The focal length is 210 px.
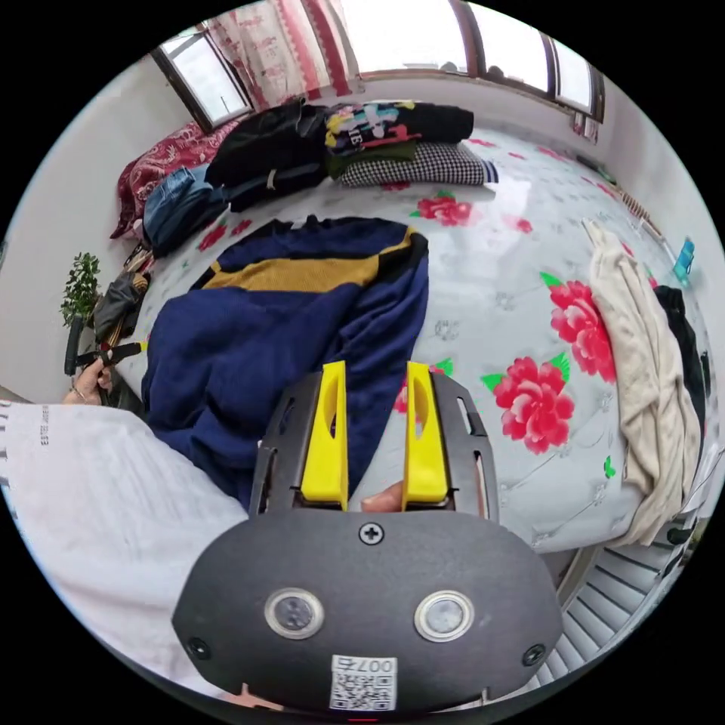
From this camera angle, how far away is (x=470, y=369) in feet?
0.768

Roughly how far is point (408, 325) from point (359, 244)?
179mm

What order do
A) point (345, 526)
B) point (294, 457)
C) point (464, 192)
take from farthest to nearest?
point (464, 192)
point (294, 457)
point (345, 526)

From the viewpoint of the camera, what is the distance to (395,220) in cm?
34.4

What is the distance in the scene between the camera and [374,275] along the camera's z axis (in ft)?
0.966

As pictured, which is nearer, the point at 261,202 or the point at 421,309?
the point at 421,309

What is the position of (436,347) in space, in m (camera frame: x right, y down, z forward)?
(0.092, -0.027, 0.251)

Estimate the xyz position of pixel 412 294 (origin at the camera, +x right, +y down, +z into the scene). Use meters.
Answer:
(0.066, -0.099, 0.266)

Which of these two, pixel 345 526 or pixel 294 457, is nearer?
pixel 345 526

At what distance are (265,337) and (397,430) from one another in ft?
0.749

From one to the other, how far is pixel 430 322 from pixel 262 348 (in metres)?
0.235

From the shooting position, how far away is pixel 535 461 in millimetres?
182

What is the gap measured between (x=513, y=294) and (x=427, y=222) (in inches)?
8.17

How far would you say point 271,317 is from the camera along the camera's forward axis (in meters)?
0.305

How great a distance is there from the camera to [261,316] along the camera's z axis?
30.7 cm

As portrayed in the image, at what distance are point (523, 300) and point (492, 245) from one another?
122 millimetres

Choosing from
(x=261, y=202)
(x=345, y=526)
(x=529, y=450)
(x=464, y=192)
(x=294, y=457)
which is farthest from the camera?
(x=261, y=202)

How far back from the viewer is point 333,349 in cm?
26.9

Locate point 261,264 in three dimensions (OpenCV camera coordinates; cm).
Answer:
(-19.9, -20.5, 35.8)

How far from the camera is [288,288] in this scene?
32.0cm

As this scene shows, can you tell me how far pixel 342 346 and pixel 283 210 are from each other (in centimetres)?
46.9

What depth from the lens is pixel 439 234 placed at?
314 mm
